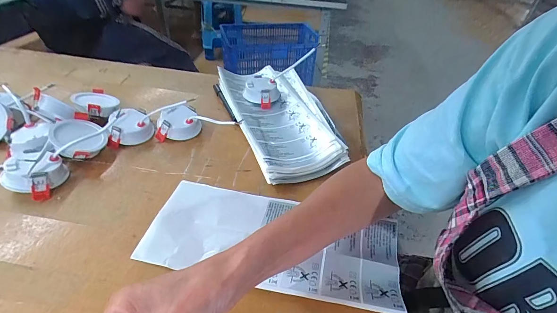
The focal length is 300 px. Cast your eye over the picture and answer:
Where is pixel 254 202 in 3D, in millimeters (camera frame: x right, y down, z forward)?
(-33, 63, 405)

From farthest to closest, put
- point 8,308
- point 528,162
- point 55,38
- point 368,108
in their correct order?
point 368,108
point 55,38
point 8,308
point 528,162

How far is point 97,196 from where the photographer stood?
0.40 m

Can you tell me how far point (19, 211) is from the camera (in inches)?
14.54

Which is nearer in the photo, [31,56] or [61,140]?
[61,140]

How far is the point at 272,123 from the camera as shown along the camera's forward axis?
1.712 ft

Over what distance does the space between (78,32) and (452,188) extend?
4.721ft

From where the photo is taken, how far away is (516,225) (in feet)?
0.68

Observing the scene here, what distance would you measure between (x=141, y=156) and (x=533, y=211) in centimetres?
47.3

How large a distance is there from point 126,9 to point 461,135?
1.32 meters

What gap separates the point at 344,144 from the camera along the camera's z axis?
0.45 meters

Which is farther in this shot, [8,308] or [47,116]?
[47,116]

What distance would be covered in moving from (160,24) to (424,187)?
7.160 feet

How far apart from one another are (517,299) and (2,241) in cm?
50.3

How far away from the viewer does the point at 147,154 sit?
47.5 centimetres

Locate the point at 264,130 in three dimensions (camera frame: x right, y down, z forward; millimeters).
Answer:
(-24, -43, 500)

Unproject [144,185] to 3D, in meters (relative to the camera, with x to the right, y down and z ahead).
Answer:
(-0.189, 0.042, 0.418)

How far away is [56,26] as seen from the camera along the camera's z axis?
1.17 metres

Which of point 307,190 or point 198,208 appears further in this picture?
point 307,190

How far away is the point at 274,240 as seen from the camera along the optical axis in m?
0.26

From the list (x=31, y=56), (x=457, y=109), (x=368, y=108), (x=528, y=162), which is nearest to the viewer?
(x=528, y=162)

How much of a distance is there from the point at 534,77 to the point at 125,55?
144.8 cm

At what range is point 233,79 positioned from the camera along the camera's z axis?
621 millimetres
